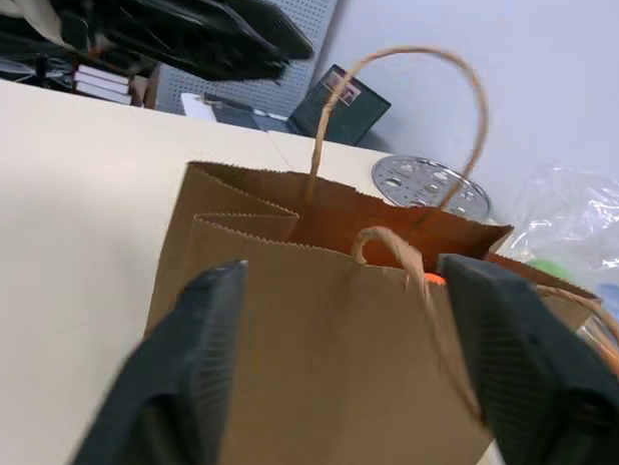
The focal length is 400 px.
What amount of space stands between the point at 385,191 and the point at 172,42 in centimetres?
53.6

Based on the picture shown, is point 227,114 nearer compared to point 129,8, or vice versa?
point 129,8

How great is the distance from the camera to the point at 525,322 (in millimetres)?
71

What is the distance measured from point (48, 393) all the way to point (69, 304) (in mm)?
65

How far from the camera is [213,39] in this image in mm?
137

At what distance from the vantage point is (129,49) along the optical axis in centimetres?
15.1

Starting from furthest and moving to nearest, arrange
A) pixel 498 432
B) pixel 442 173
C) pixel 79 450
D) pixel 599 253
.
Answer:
pixel 442 173
pixel 599 253
pixel 498 432
pixel 79 450

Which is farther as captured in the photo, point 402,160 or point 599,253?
point 402,160

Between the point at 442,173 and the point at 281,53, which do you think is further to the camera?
the point at 442,173

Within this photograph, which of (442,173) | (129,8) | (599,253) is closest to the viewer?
(129,8)

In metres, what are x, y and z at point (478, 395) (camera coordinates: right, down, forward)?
(0.035, 0.034, 0.082)

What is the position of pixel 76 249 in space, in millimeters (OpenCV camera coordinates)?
(-186, 13, 311)

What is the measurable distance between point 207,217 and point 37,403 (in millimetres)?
170

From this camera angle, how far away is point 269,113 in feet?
3.724

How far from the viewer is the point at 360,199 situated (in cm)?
23.1

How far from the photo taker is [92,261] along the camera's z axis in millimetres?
307

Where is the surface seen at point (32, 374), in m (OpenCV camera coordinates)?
(-0.160, 0.082, 0.225)

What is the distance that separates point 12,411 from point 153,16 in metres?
0.213

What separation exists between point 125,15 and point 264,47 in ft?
0.174

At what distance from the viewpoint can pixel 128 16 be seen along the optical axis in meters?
0.140

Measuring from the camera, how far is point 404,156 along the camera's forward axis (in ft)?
2.475

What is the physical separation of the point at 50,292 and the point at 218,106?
0.867 m

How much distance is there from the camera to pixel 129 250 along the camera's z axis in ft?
1.087
